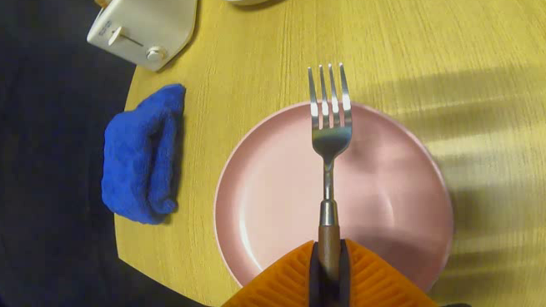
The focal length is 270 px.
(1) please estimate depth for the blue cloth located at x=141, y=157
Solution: Around 29.9 cm.
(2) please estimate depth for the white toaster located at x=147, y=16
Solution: Around 31.5 cm.
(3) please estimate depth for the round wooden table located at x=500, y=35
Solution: Around 14.4 cm.
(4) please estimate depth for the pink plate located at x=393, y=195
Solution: Around 17.3 cm.
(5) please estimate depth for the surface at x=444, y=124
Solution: Around 16.6 cm.
